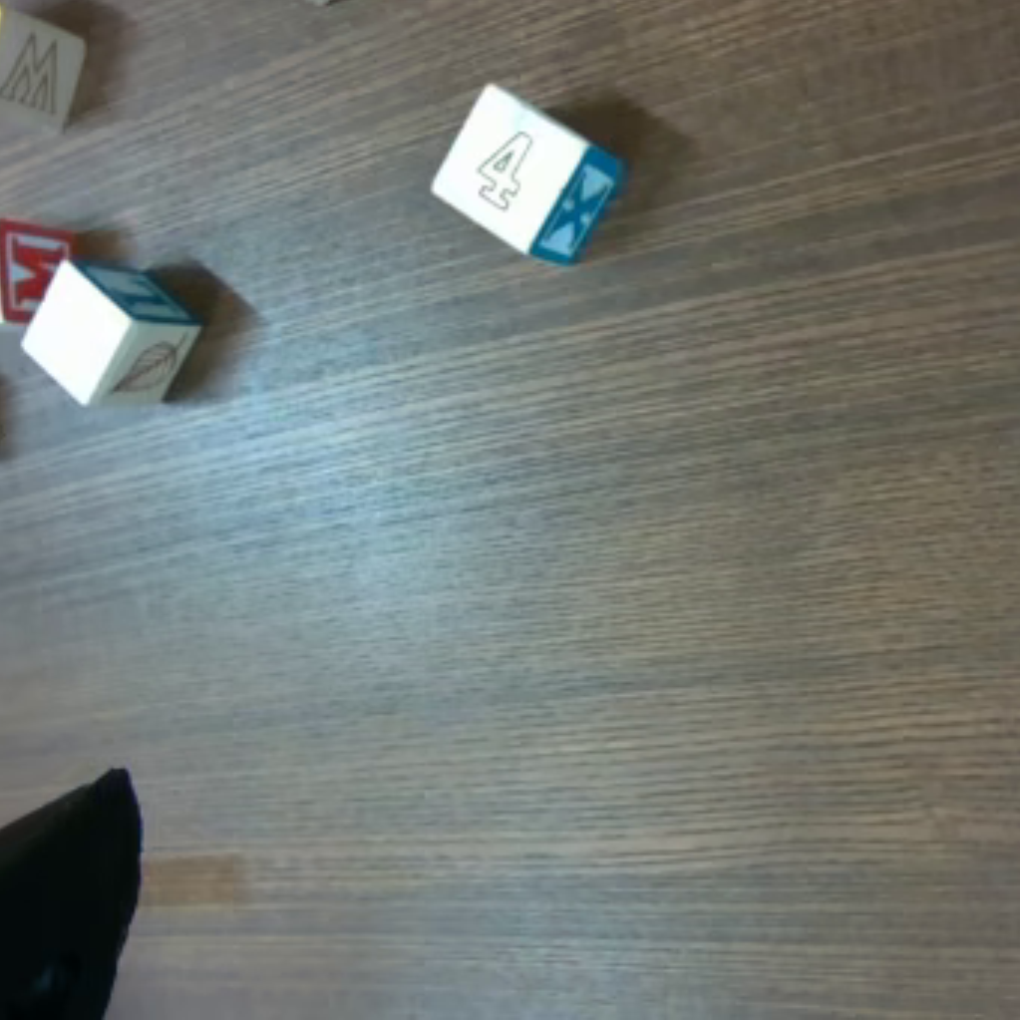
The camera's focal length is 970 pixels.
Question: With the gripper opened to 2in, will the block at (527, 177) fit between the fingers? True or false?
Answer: true

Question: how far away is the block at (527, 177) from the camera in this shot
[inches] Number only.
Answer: 9.0

